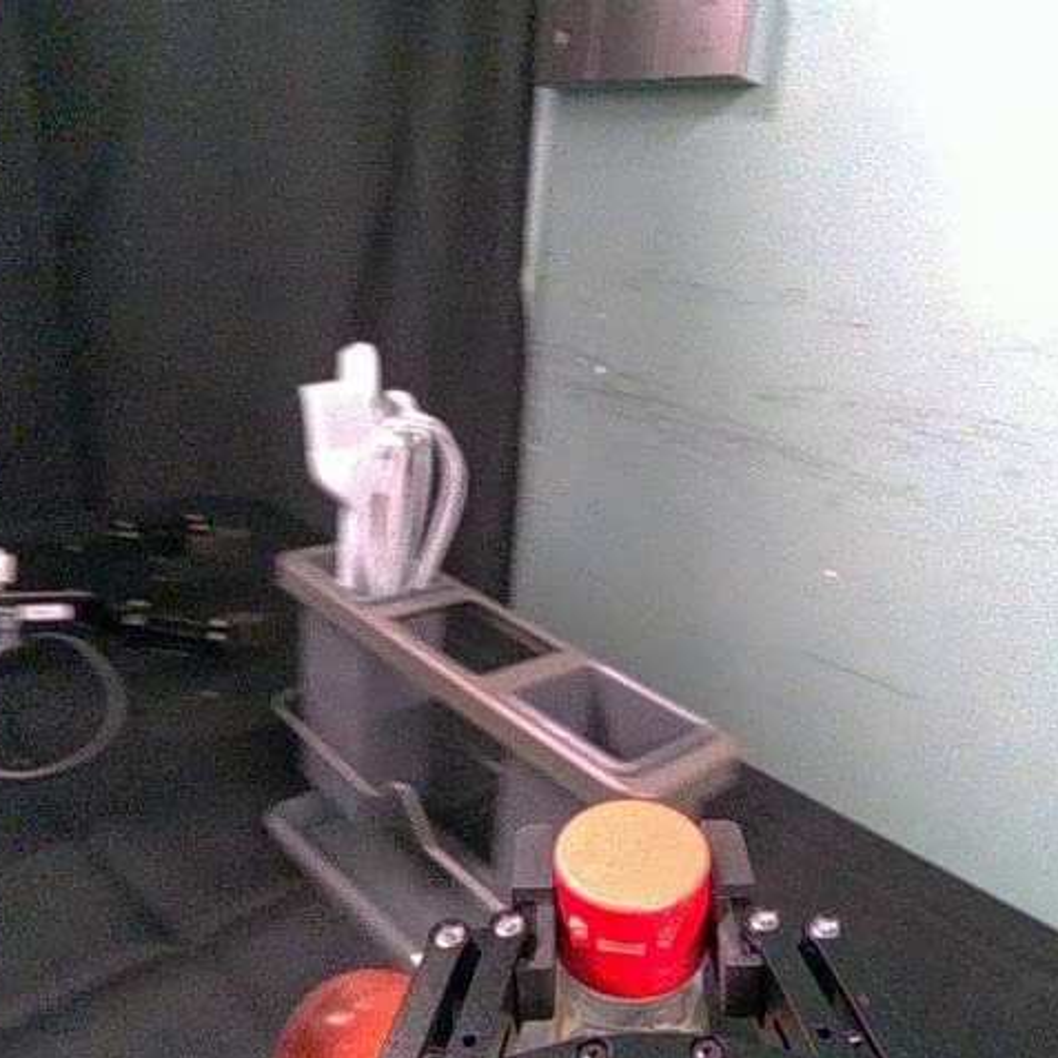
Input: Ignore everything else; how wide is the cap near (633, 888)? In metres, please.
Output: Somewhere near 0.024 metres.
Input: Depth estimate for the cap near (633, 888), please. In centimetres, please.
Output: About 12.9 centimetres from the camera.
